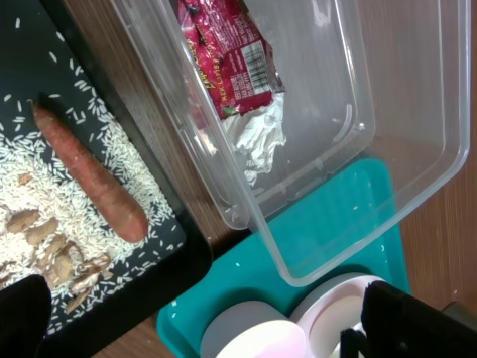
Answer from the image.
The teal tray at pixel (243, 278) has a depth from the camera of 36 cm.
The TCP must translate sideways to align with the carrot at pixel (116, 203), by 7 cm to the left.
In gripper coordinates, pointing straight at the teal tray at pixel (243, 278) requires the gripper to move down.
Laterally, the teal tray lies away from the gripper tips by 4 cm to the right.
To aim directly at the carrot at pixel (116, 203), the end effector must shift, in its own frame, down.
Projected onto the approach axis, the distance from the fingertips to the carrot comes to 14 cm.
